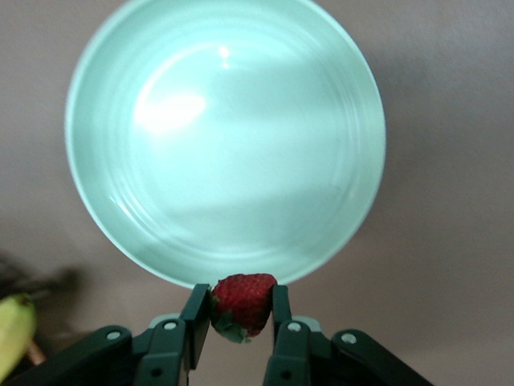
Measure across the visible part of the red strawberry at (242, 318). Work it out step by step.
Physical size ~ 3.0 cm
Edges: (242, 342), (244, 275)
Apparent size = sqrt((244 - 242)**2 + (342 - 275)**2) = 67 px
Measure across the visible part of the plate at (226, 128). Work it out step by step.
Physical size ~ 19.7 cm
Edges: (66, 143), (385, 143)
Apparent size = 385 - 66 = 319 px
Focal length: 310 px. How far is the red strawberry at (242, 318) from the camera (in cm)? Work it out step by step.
Distance from the camera = focal length * physical size / apparent size = 310 * 3.0 / 67 = 13.9 cm
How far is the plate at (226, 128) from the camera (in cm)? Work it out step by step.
Distance from the camera = focal length * physical size / apparent size = 310 * 19.7 / 319 = 19.1 cm
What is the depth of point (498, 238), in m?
0.248
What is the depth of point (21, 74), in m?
0.201
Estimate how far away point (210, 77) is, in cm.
20.0
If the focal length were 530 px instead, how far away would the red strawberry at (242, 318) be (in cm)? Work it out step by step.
Distance from the camera = focal length * physical size / apparent size = 530 * 3.0 / 67 = 23.7 cm
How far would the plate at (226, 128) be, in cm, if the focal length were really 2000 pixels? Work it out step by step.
Distance from the camera = focal length * physical size / apparent size = 2000 * 19.7 / 319 = 123.5 cm
